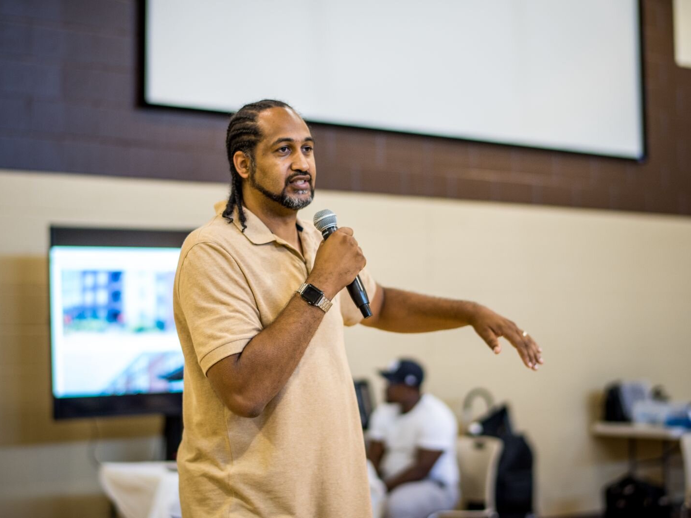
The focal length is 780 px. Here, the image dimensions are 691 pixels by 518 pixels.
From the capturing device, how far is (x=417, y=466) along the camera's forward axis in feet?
13.6

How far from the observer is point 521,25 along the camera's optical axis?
18.3 ft

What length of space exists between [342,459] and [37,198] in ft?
9.72

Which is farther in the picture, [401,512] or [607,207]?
[607,207]

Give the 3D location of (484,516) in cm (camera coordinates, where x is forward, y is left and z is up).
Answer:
(404, -72, -134)

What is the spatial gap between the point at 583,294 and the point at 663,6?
8.18 feet

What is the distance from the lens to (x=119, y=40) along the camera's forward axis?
14.0 feet

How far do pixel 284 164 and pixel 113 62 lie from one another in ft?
9.69

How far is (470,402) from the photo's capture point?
5169 millimetres

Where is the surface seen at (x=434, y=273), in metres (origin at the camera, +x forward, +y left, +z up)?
(5.10, -0.58, -0.10)

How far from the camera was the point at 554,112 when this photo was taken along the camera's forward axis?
5698 mm

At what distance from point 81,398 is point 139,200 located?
3.71ft

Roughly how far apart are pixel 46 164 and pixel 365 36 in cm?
214

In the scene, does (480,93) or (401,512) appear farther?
(480,93)

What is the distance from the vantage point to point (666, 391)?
6054 mm

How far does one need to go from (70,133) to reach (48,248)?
63 centimetres

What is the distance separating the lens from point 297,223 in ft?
5.93

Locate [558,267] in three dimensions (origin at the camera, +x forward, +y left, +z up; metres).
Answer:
(5.65, -1.55, -0.07)

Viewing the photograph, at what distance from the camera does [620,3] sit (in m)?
6.04

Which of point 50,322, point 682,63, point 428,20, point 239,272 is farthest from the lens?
point 682,63

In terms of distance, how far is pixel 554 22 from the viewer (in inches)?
226

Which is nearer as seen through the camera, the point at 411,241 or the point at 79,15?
the point at 79,15

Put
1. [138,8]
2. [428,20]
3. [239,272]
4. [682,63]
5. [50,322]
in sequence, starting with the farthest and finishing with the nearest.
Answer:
[682,63]
[428,20]
[138,8]
[50,322]
[239,272]
